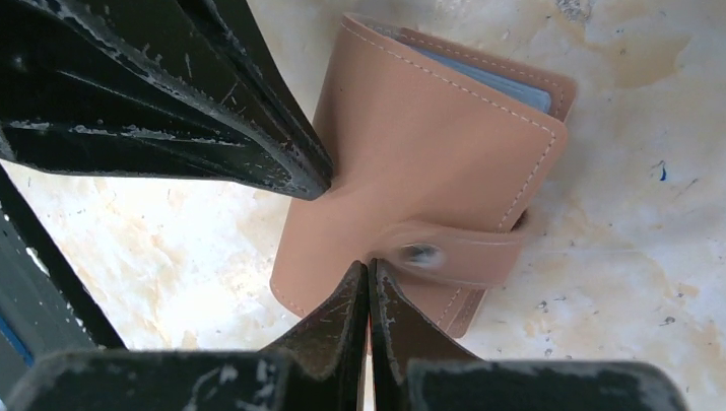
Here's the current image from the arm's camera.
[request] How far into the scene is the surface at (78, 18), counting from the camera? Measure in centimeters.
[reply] Approximately 6.3 cm.
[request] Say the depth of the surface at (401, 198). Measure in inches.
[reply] Looks like 5.3 in.
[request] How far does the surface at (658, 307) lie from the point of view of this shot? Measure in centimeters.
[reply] Roughly 14.6 cm.
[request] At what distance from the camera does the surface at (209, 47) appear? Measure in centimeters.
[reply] About 9.1 cm from the camera.
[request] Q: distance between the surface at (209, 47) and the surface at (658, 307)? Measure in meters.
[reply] It comes to 0.160 m.
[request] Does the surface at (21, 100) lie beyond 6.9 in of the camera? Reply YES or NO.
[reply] NO.
